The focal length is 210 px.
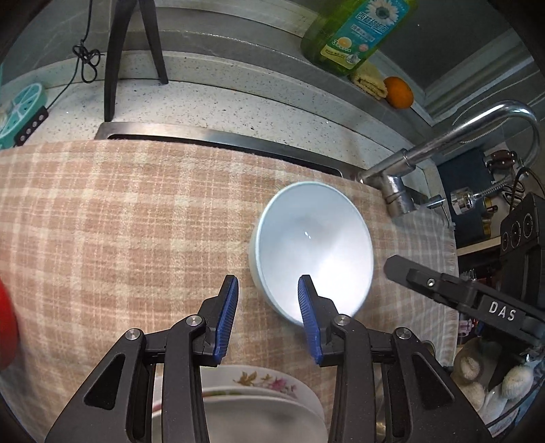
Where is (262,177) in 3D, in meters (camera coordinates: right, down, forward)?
(-0.006, -0.051, 0.212)

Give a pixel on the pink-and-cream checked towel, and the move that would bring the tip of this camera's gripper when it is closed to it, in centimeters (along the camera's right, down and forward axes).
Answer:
(119, 221), offset (-12.6, -3.9, 1.5)

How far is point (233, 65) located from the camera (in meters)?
0.231

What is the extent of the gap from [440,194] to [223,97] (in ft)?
1.949

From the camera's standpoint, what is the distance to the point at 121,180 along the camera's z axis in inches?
6.07

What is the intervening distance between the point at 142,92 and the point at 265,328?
337 mm

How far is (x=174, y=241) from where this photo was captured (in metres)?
0.162

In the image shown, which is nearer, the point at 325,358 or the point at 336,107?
the point at 325,358

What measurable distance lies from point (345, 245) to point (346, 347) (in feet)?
0.418

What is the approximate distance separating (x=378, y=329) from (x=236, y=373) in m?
0.202

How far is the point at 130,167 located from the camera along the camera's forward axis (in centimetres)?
15.9

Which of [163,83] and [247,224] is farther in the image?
[163,83]

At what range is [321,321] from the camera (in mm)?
79

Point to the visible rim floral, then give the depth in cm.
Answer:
(269, 382), 13.9 cm

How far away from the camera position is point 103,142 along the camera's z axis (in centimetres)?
15.0

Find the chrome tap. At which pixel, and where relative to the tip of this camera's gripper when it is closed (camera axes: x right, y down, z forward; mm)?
(395,180), offset (188, -103, 134)

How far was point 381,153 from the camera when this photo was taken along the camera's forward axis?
400 millimetres

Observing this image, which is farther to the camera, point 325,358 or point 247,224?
point 247,224

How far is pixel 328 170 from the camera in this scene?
30.0 centimetres

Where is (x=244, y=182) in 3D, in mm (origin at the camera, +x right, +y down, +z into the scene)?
(-24, -44, 202)
